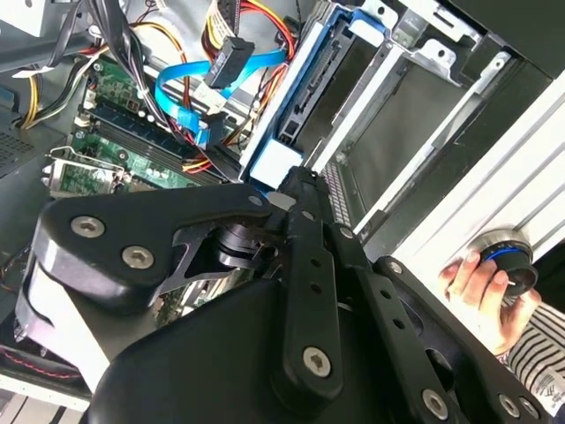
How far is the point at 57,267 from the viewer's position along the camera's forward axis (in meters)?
0.07

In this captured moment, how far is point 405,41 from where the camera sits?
16.9 cm

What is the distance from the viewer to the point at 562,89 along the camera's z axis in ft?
1.07

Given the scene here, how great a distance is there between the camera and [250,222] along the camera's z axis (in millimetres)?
108

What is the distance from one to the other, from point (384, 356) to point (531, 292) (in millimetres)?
424

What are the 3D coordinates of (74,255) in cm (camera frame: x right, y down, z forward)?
(-3.9, 0.8, 6.5)

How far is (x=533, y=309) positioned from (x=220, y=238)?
1.480ft

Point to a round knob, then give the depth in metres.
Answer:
[510, 258], 0.382 metres

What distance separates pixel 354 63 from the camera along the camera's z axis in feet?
0.57

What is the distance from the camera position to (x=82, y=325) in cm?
6.5

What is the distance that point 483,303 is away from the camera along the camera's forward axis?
380mm

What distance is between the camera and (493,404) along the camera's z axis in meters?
0.07

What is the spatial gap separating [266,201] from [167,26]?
0.26 meters

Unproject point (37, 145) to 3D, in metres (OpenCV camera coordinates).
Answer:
(-0.225, -0.060, 0.322)

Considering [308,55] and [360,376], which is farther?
[308,55]

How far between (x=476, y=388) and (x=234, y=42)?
143mm

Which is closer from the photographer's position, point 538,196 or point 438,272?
point 538,196

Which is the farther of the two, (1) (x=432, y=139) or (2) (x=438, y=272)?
(2) (x=438, y=272)
